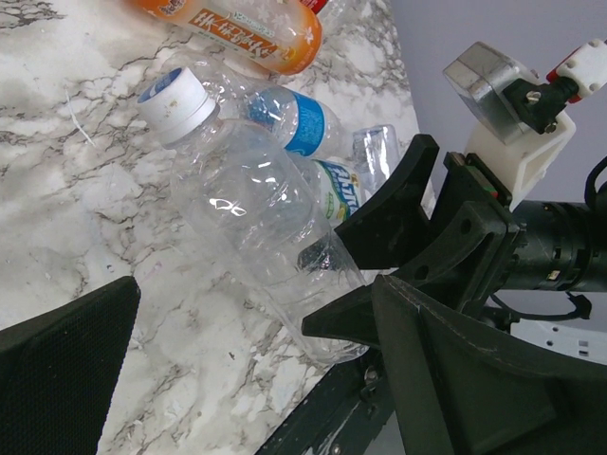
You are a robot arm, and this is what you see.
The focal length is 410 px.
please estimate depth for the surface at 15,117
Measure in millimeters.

236 millimeters

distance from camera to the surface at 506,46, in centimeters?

64.7 centimeters

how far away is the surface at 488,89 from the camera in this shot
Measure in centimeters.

19.5 centimeters

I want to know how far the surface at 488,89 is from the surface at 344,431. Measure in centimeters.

40.5 centimeters

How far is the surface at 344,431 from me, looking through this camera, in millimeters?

468 millimeters

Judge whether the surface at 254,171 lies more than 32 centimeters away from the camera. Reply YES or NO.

NO

